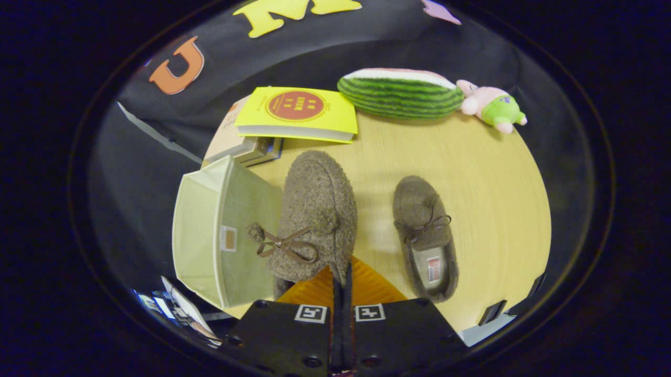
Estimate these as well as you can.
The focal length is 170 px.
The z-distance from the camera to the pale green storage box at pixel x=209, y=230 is 12.9 inches.
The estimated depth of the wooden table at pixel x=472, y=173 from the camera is 11.4 inches.
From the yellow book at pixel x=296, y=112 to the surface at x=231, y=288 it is 15.9 inches.
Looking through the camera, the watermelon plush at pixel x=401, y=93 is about 10.5 inches away.
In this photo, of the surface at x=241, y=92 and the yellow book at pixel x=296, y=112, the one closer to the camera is the yellow book at pixel x=296, y=112.
